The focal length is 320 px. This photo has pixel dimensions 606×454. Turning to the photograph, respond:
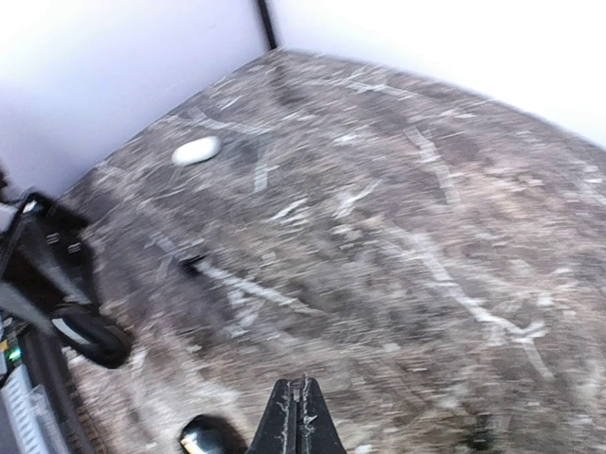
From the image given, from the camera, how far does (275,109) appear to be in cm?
53.0

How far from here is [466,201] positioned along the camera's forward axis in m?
0.330

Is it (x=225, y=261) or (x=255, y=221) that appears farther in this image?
(x=255, y=221)

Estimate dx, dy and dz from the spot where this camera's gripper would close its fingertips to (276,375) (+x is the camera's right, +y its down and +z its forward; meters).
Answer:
(-0.016, 0.074, 0.164)

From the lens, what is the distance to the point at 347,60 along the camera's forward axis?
61.6 cm

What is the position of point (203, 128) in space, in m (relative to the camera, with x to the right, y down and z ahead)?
(-0.160, -0.176, 0.539)

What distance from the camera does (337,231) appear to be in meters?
0.342

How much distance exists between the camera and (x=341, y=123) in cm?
46.4

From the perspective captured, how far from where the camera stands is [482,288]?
0.870ft

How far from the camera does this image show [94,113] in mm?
546

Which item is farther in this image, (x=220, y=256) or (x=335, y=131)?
(x=335, y=131)

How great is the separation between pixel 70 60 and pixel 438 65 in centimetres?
69.6

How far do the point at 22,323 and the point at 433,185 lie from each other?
57.9 centimetres

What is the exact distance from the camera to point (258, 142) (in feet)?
1.554

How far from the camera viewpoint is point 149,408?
0.829 ft

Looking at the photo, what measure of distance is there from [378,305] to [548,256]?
194 mm

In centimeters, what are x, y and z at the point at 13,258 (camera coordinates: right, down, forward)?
(-19.2, 2.1, 16.4)

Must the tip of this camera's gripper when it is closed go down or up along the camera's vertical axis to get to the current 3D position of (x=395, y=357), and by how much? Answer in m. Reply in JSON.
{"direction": "down", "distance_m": 0.056}

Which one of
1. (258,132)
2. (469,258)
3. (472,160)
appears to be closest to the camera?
(469,258)

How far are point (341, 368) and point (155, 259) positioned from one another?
249 millimetres

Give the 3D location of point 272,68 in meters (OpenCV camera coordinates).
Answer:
(-0.048, -0.348, 0.650)

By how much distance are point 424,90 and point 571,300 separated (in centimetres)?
40.3

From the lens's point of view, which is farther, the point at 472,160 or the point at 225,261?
the point at 472,160

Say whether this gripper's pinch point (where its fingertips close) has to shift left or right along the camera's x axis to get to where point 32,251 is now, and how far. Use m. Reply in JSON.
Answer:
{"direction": "left", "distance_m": 0.169}

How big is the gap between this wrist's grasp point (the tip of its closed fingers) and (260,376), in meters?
0.184

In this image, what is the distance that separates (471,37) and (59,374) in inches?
30.30

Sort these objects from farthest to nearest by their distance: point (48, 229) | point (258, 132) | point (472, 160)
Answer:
point (258, 132), point (472, 160), point (48, 229)
